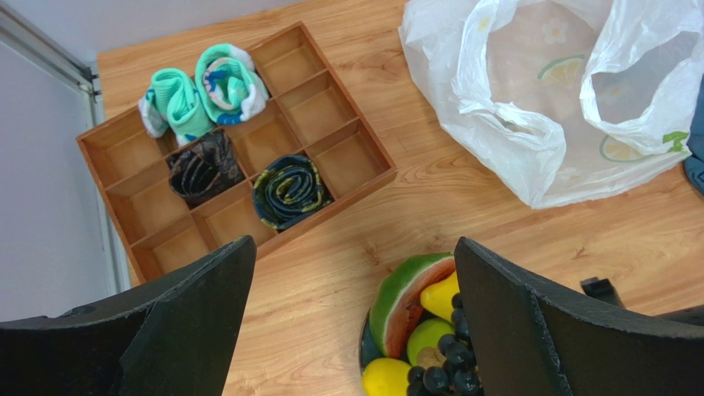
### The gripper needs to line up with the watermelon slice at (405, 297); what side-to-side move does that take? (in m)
Right 0.054 m

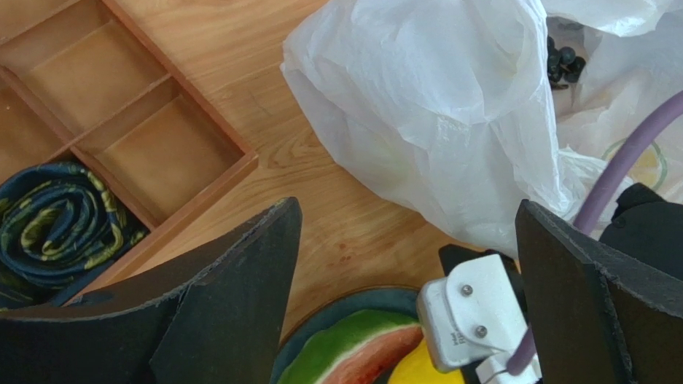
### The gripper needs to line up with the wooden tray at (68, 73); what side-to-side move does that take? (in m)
Left 0.272 m

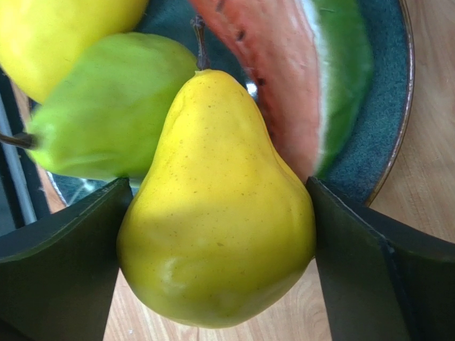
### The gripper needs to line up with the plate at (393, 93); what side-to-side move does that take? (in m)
Right 0.073 m

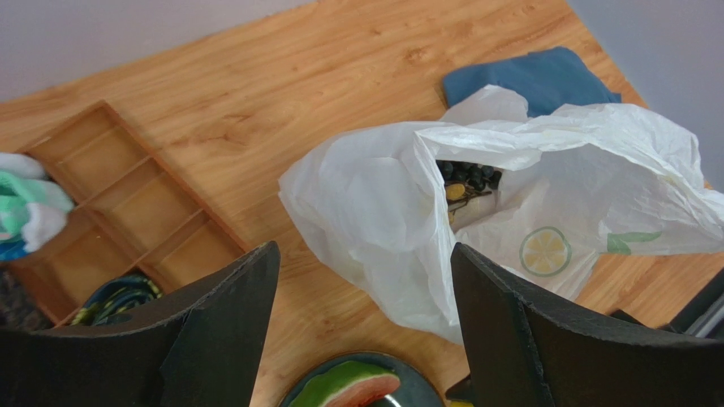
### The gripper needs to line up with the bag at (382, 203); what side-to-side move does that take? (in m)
Right 0.012 m

